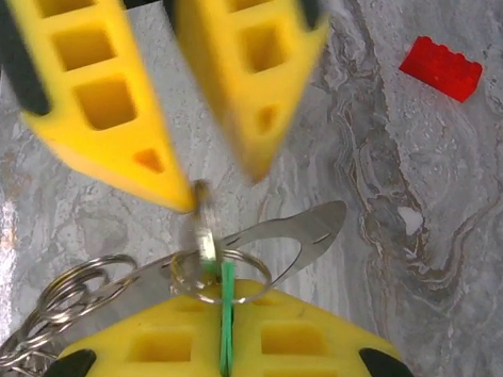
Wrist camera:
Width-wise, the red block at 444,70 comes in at 33 millimeters.
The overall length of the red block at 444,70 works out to 62 millimeters.
